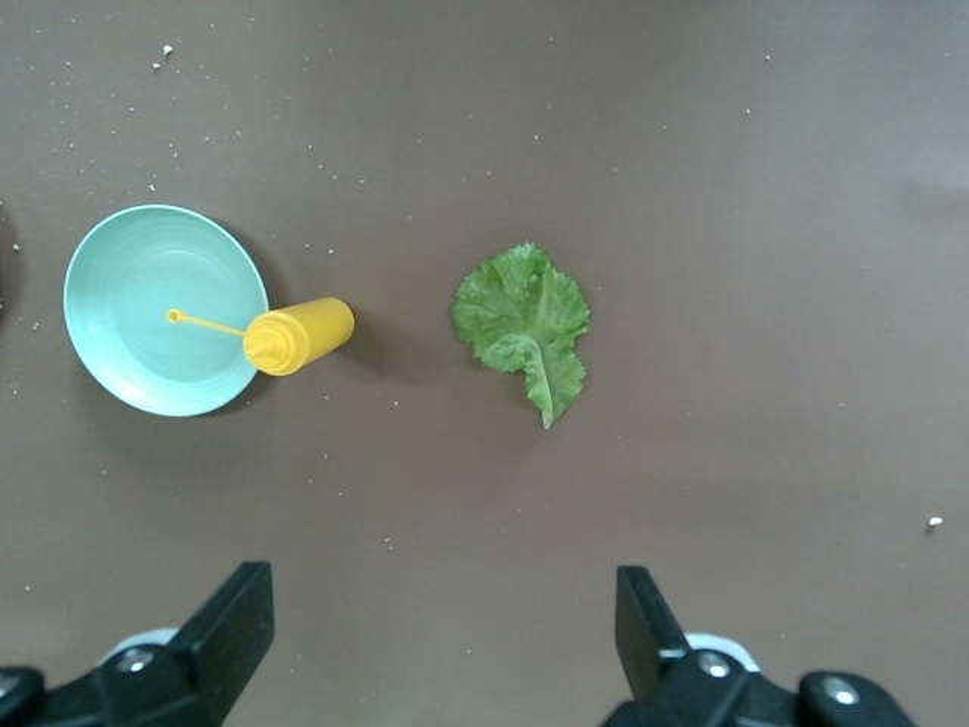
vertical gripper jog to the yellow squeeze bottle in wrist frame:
0.049 meters up
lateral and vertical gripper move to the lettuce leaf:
0.044 meters to the right, 0.066 meters up
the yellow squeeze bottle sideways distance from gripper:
0.132 meters to the left
